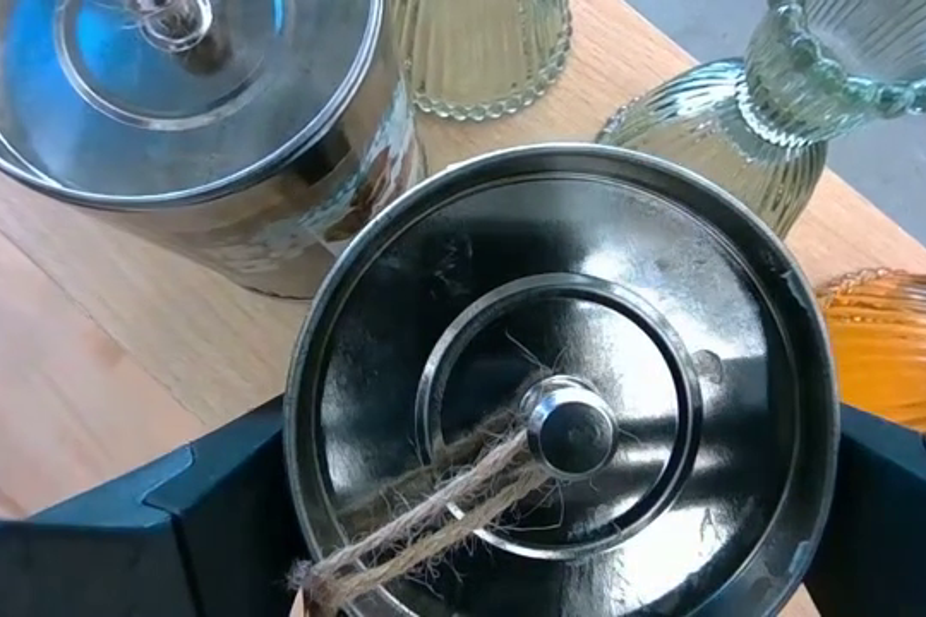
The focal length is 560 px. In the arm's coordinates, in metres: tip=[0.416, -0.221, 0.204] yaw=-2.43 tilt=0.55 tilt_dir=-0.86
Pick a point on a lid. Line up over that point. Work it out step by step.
Lid: at (597, 292)
Where the gripper would land: (551, 402)
Gap right in the picture ≈ 0.003 m
Gap up in the picture ≈ 0.014 m
Picture right, in the arm's axes = (cos(yaw), sin(yaw)) = (cos(-2.43), sin(-2.43)) = (-0.757, -0.653)
Picture up, in the arm's axes = (-sin(yaw), cos(yaw)) = (0.653, -0.757)
Move = gap right × picture right + gap up × picture up = 0.003 × (-0.757, -0.653) + 0.014 × (0.653, -0.757) = (0.007, -0.013) m
Goal = tip + move = (0.416, -0.221) + (0.007, -0.013) = (0.423, -0.234) m
Distance to move = √(0.007² + (-0.013)²) = 0.015 m
Lined up to begin with (within 0.02 m)? 0.015 < 0.02, so yes
